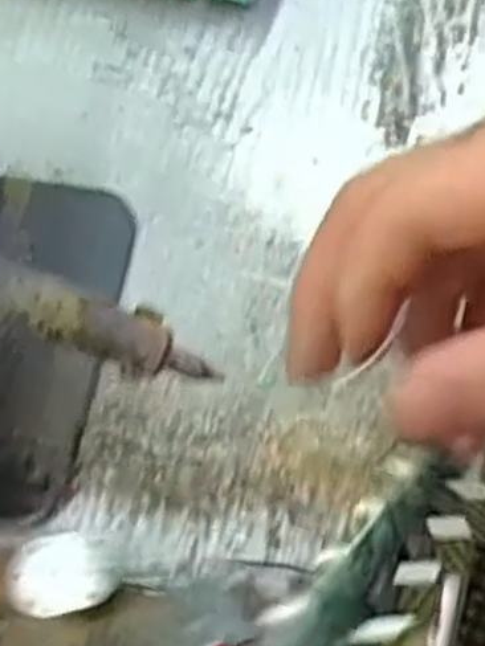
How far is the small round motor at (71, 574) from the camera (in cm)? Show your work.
Opposite edges: (5, 574), (122, 574)
Physical span ≈ 3.3 cm
Span in pixels = 122 − 5 = 117 px
Focal length ≈ 1040 px
Distance from the camera = focal length × physical span ÷ span in pixels = 1040 × 3.3 ÷ 117 = 29.3 cm
